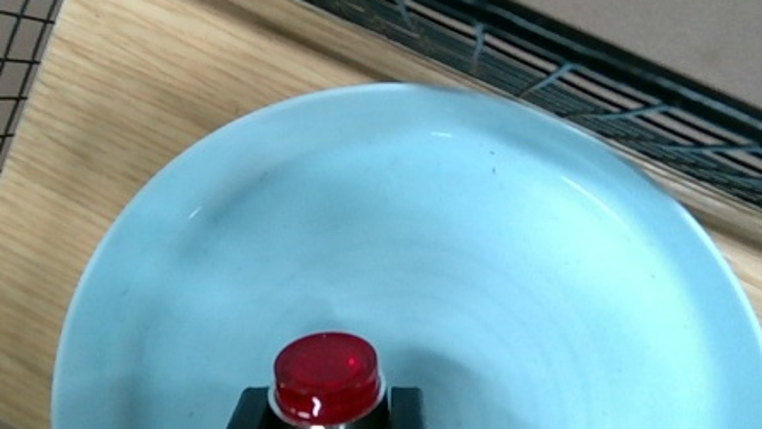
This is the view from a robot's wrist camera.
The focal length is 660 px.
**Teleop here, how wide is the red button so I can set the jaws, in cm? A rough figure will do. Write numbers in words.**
two centimetres

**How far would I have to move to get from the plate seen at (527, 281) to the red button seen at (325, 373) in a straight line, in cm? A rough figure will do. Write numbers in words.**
seven centimetres

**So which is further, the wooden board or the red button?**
the wooden board

